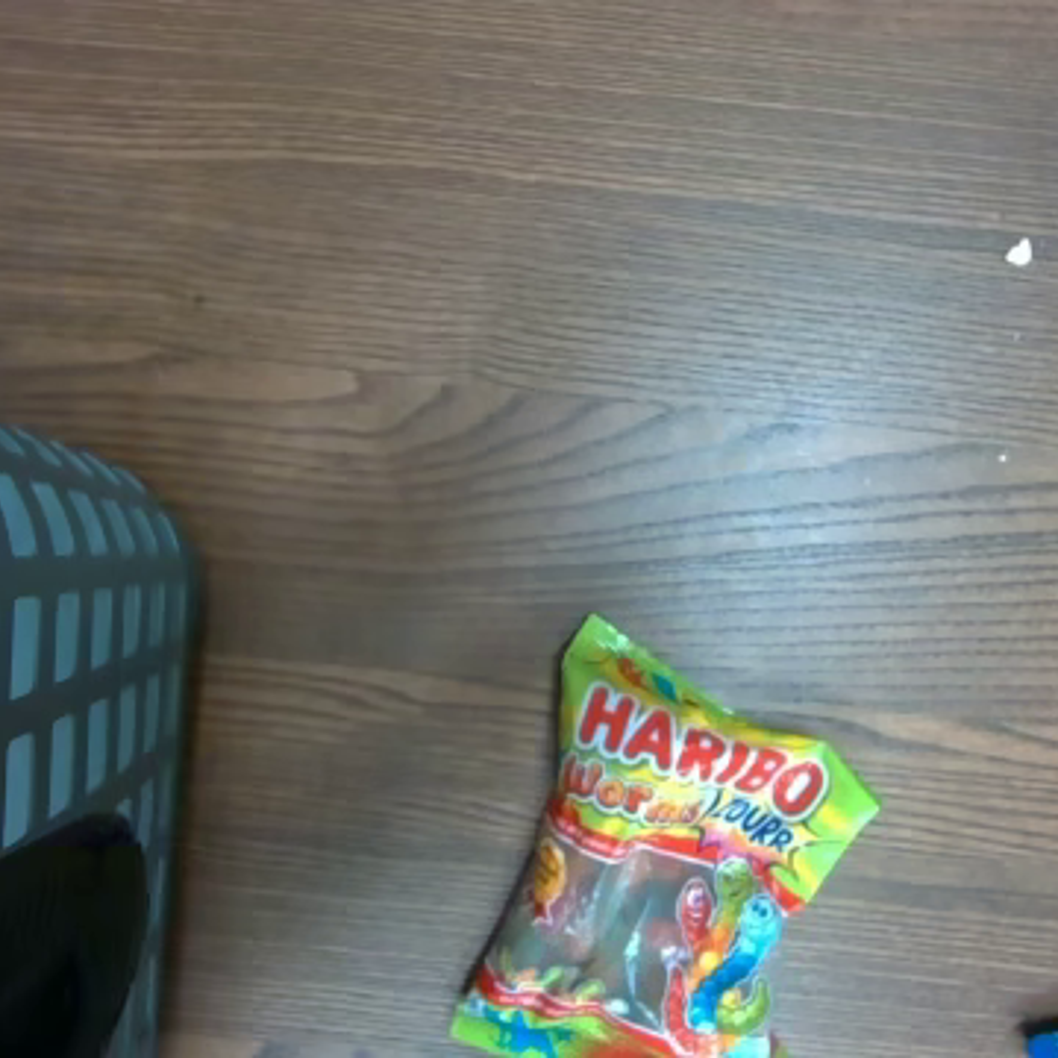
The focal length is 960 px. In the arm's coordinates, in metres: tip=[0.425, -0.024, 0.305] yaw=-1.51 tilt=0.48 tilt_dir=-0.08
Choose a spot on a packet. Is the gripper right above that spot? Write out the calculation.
Packet: pixel (709, 809)
Spot straight below the gripper: (582, 626)
Offset right in the image ≈ 0.050 m
Offset up in the image ≈ -0.069 m
Image right, in the arm's axes = (cos(yaw), sin(yaw)) = (cos(-1.51), sin(-1.51)) = (0.061, -0.998)
Image up, in the arm's axes = (-sin(yaw), cos(yaw)) = (0.998, 0.061)
Move = offset right · image right + offset up · image up = 0.050 · (0.061, -0.998) + (-0.069) · (0.998, 0.061) = (-0.066, -0.054) m
Target = tip + move = (0.425, -0.024) + (-0.066, -0.054) = (0.359, -0.078) m
Length of the move = √((-0.066)² + (-0.054)²) = 0.085 m
Lined up (within 0.02 m)? 0.085 ≥ 0.02, so no
